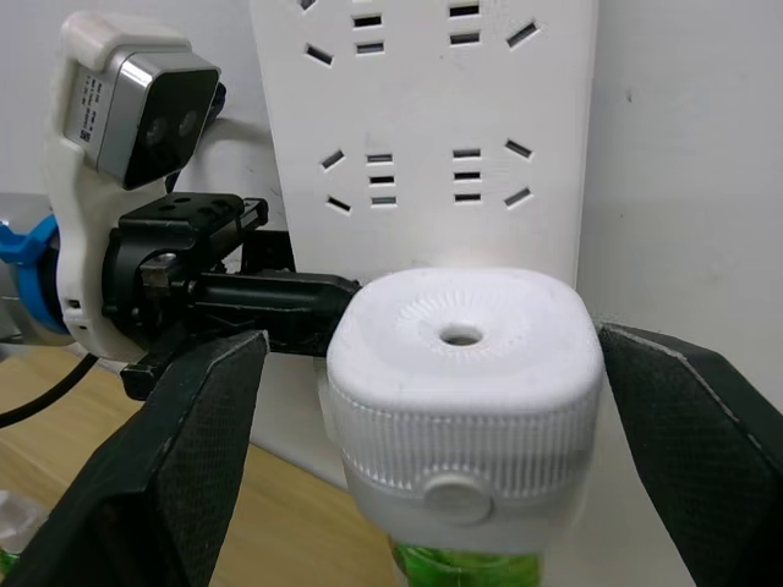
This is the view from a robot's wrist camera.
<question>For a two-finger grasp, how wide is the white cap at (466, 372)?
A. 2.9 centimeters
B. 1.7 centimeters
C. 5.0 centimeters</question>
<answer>C</answer>
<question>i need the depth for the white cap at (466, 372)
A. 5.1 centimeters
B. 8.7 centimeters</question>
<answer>B</answer>
